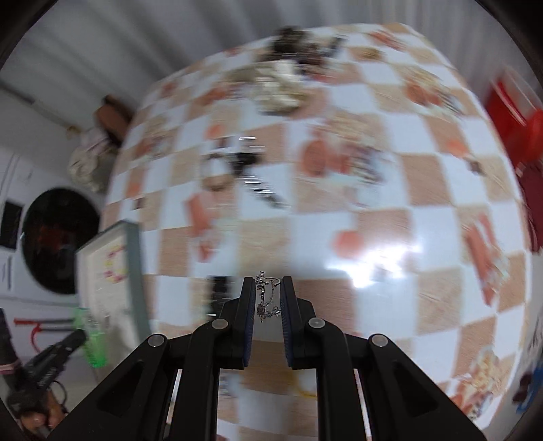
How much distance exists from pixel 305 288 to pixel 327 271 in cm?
2.7

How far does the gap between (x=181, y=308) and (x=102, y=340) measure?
25.3 centimetres

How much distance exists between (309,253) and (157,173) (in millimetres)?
279

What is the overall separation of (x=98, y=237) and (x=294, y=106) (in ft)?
1.276

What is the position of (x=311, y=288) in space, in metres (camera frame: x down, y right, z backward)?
(0.056, 0.045, -0.198)

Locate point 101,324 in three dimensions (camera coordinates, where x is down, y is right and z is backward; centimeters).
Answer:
(18.4, -32.6, -28.7)

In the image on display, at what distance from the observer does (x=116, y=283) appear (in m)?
0.284

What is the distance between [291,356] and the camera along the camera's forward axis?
0.064 metres

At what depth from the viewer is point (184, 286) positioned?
0.247 meters

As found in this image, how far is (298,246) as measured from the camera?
0.212 m

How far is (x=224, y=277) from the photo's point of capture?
0.231 metres

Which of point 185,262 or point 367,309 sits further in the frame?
point 185,262

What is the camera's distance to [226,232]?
0.796ft

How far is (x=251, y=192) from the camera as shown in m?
0.243

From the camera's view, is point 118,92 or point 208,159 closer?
point 208,159

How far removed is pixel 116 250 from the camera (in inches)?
11.83

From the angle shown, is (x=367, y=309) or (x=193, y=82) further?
(x=193, y=82)

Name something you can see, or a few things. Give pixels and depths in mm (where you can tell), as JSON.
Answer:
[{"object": "checkered table", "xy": [305, 204], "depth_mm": 219}, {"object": "red stool", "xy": [529, 129]}, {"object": "small silver chain", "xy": [266, 299]}]
